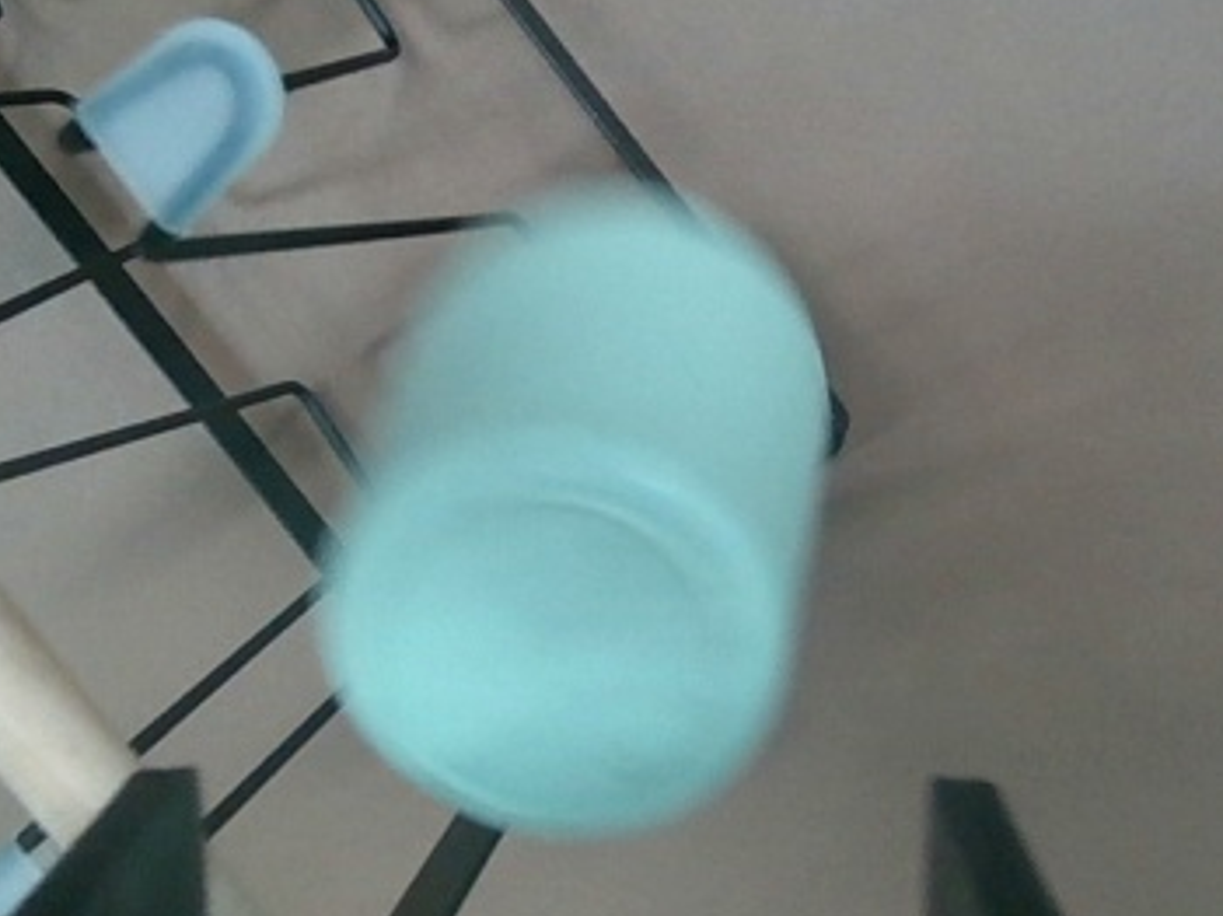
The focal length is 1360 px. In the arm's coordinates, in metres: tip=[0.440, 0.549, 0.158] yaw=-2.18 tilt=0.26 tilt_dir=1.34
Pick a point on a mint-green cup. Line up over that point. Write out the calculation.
Mint-green cup: pixel (578, 512)
Spot straight below the gripper: (627, 725)
Gap right in the image ~ -0.007 m
Gap up in the image ~ 0.031 m
Image right, in the arm's axes = (cos(yaw), sin(yaw)) = (cos(-2.18), sin(-2.18)) = (-0.572, -0.820)
Image up, in the arm's axes = (-sin(yaw), cos(yaw)) = (0.820, -0.572)
Move = gap right * image right + gap up * image up = -0.007 * (-0.572, -0.820) + 0.031 * (0.820, -0.572) = (0.029, -0.012) m
Target = tip + move = (0.440, 0.549) + (0.029, -0.012) = (0.469, 0.537) m
Length of the move = sqrt(0.029**2 + (-0.012)**2) = 0.031 m
Lined up before the move (within 0.02 m)? 0.031 >= 0.02, so no
